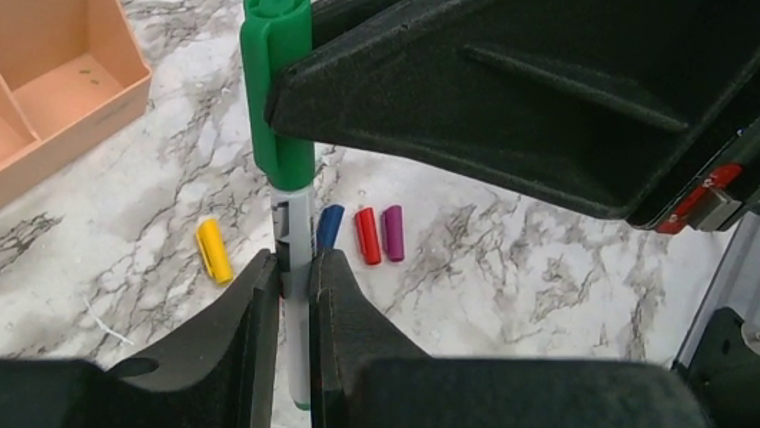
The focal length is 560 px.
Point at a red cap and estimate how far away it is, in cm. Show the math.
Location: (365, 221)
Edge pixels: (363, 210), (372, 263)
Span in the image = √((372 - 363)² + (263 - 210)²) = 54 px
Physical span ≈ 3.9 cm
Distance from the camera = focal length × physical span / span in the image = 560 × 3.9 / 54 = 40.4 cm
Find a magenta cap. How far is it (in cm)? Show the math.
Location: (394, 241)
Edge pixels: (390, 207), (394, 261)
Span in the image = √((394 - 390)² + (261 - 207)²) = 54 px
Physical span ≈ 4.0 cm
Distance from the camera = focal length × physical span / span in the image = 560 × 4.0 / 54 = 41.5 cm
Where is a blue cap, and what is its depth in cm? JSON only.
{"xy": [329, 221], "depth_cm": 39.2}
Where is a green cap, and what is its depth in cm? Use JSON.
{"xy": [276, 33], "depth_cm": 9.7}
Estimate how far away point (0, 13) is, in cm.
30.0
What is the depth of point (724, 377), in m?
0.439
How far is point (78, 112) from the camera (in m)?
0.367
